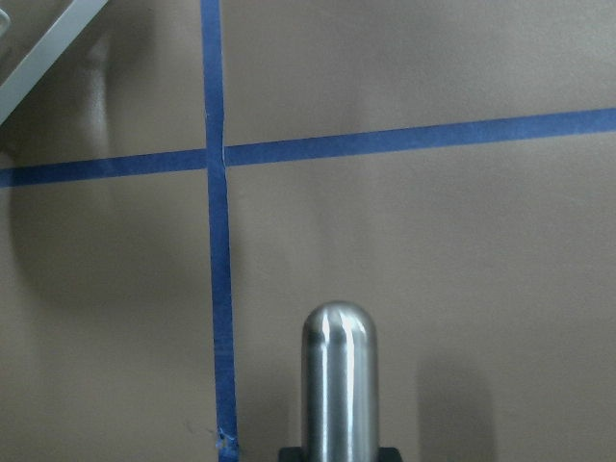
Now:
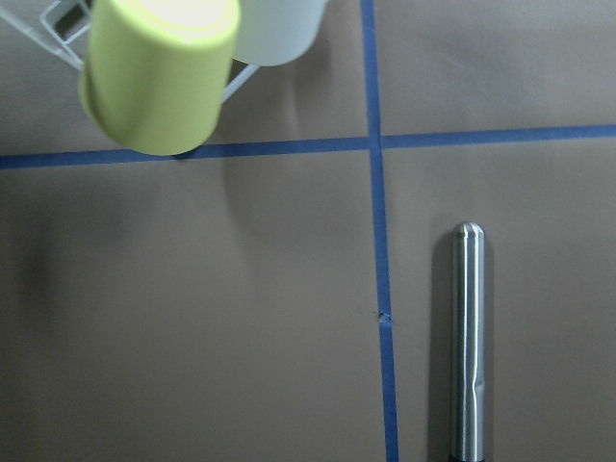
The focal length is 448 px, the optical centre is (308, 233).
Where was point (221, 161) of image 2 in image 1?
[7, 192]
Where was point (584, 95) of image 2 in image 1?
[583, 57]
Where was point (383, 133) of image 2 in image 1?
[228, 142]
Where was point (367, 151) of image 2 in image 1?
[204, 171]
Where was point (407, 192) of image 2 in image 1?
[265, 234]
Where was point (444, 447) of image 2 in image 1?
out of view
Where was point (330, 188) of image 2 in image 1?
[149, 229]
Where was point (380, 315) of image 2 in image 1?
[220, 436]
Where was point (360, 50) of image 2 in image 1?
[196, 18]
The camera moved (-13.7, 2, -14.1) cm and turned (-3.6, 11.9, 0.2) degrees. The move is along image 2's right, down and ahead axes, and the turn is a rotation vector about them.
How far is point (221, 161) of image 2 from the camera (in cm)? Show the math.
Match in image 1: (7, 192)
Lens distortion: small
Without the rotation = (7, 192) rotated by (3.6, -11.9, -0.2) degrees = (-157, 154)
Shift in x = -157 - 221 = -378 px
Pixels from centre = -157 - 308 = -465 px
Depth = (focal length * move right - pixels from centre * move ahead) / shift = (448 * (-13.7) - (-465) * (-14.1)) / (-378) = (-6137.6 - 6556.5) / (-378) = -12694.1 / (-378) = 33.6 cm
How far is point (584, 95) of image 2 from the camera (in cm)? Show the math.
Match in image 1: (583, 57)
Lens distortion: small
Without the rotation = (583, 57) rotated by (3.6, -11.9, -0.2) degrees = (472, 42)
Shift in x = 472 - 584 = -112 px
Pixels from centre = 472 - 308 = 164 px
Depth = (focal length * move right - pixels from centre * move ahead) / shift = (448 * (-13.7) - 164 * (-14.1)) / (-112) = (-6137.6 - (-2312.4)) / (-112) = -3825.2 / (-112) = 34.2 cm
